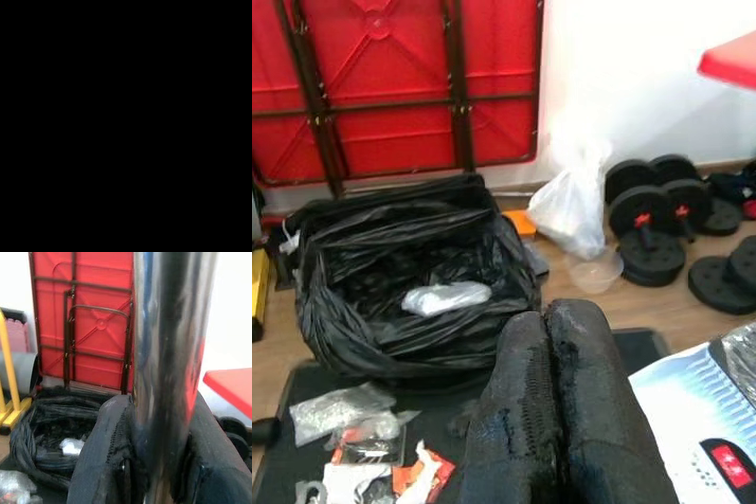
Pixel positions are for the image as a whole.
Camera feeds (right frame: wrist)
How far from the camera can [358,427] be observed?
0.940 m

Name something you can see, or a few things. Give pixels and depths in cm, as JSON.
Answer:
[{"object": "open black rubbish bag", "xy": [402, 283], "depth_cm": 111.1}, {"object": "white plastic bag", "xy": [572, 208], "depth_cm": 134.9}]

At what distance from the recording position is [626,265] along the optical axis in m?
1.278

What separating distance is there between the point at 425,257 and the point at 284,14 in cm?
65.6

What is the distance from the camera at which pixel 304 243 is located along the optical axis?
40.16 inches

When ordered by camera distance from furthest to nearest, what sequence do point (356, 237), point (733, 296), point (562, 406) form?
1. point (733, 296)
2. point (356, 237)
3. point (562, 406)

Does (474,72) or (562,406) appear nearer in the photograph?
(562,406)

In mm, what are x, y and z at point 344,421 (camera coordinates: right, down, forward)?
(-347, 372, 955)

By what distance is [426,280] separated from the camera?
45.11 inches

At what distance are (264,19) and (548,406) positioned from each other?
4.252ft

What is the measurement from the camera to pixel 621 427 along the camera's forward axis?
0.198ft

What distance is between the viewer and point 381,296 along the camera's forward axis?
1.086 metres

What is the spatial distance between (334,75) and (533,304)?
0.809 m

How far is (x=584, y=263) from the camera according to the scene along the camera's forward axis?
134.3 cm

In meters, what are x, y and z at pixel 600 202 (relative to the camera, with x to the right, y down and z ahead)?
(0.303, -0.152, 1.328)

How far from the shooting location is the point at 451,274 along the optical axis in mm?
1175

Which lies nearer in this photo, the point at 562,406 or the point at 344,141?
the point at 562,406

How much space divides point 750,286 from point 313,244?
114.2 cm
